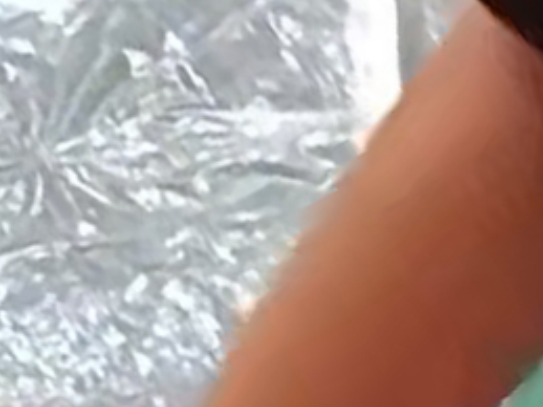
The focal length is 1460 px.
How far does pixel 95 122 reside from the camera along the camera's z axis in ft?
2.851

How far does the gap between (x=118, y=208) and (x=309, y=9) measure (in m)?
0.224

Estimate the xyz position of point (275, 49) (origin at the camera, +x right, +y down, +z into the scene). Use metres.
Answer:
(0.002, -0.097, 0.917)

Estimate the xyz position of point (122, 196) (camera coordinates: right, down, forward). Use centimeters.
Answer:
(-8.3, -0.4, 80.7)

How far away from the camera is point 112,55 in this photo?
92.0 cm

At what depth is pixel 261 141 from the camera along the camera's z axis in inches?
32.77

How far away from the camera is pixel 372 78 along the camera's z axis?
0.879m

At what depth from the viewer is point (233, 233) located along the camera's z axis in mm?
779

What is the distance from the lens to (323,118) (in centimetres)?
84.7

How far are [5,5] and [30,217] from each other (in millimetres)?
245

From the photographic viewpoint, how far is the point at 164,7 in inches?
37.56

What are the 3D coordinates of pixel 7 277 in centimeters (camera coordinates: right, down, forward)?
(-13.7, 3.9, 75.0)

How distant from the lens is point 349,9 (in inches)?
37.11

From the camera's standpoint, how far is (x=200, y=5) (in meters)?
0.957

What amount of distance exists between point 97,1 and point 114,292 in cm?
29.1
